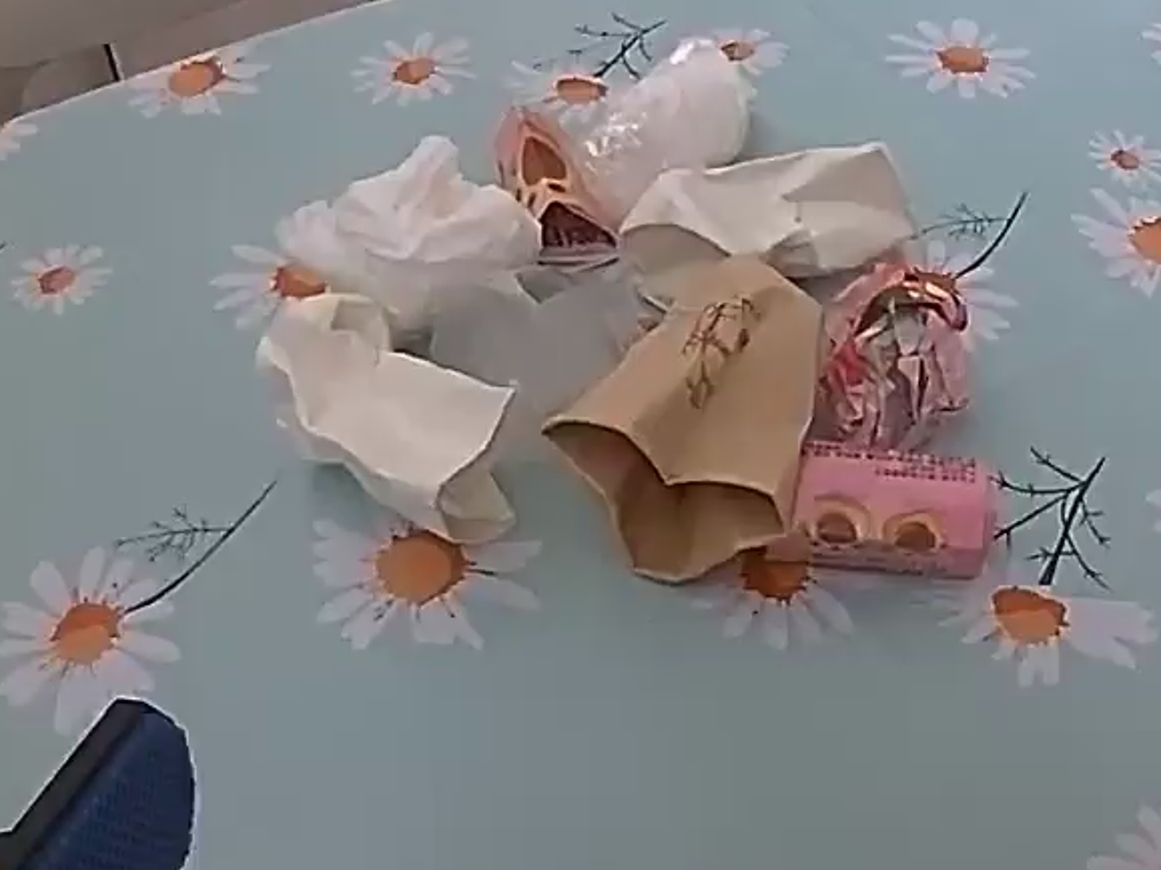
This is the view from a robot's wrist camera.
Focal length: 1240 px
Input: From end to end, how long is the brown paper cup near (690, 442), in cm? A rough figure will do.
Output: ~9 cm
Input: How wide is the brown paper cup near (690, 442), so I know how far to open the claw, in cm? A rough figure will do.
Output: ~6 cm
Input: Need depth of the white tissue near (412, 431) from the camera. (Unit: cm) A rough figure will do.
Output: ~34 cm
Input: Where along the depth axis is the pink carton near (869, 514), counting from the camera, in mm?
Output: ~340 mm
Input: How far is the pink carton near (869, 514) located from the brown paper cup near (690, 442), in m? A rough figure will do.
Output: ~0.05 m
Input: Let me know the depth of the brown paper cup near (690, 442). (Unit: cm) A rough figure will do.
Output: ~34 cm
